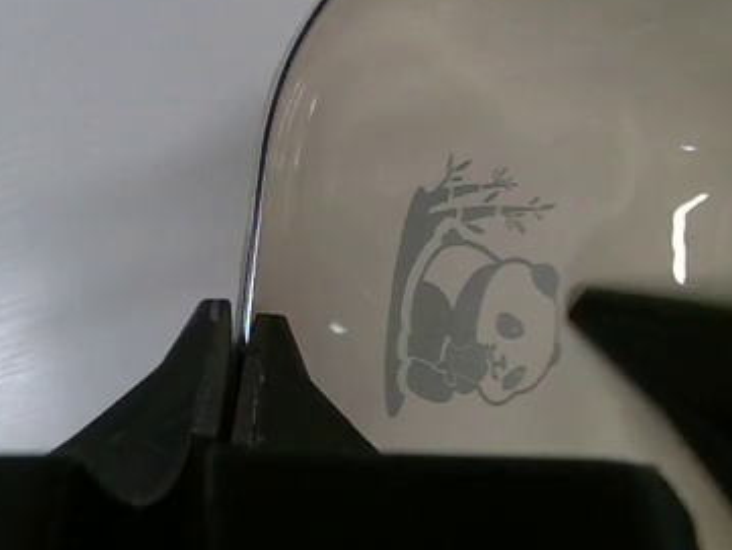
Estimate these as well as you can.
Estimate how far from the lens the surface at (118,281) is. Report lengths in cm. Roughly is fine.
30
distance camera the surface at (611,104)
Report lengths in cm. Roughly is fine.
19
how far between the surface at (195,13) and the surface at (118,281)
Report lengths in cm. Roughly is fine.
11
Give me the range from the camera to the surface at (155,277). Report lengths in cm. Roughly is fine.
31
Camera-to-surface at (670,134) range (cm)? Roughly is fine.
20
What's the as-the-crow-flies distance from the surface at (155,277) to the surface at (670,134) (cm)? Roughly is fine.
19
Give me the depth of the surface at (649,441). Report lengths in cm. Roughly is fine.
19
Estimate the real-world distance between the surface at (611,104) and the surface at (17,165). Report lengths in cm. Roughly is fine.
22
